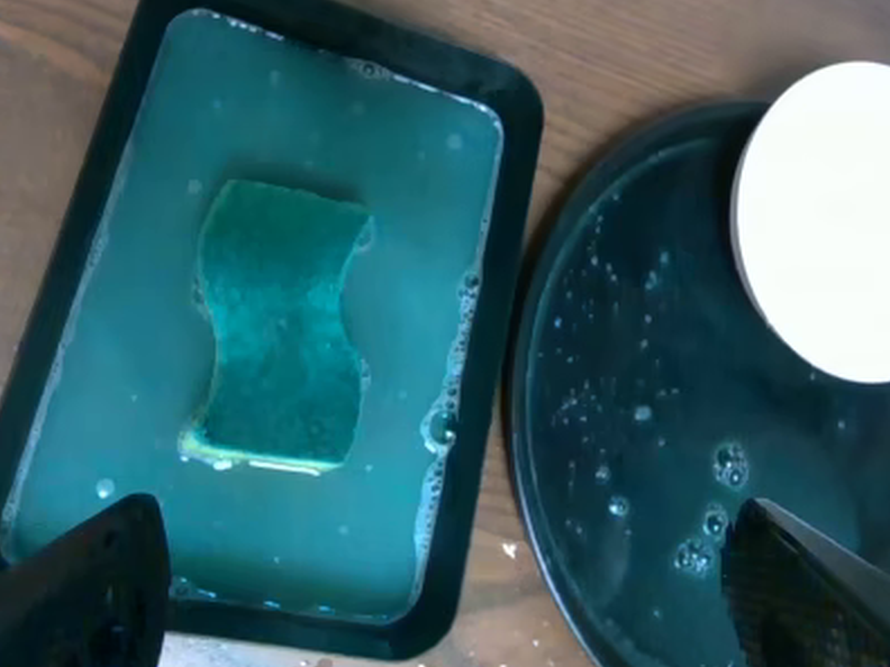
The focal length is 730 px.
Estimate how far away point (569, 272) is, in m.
0.383
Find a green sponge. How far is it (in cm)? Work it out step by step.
Position in the image: (275, 416)
Edge pixels: (266, 462), (293, 189)
Apparent size = √((293 − 266)² + (462 − 189)²) = 274 px
Physical size ≈ 11.8 cm
Depth = focal length × physical size / apparent size = 730 × 11.8 / 274 = 31.4 cm
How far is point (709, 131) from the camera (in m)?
0.425
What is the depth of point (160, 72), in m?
0.331
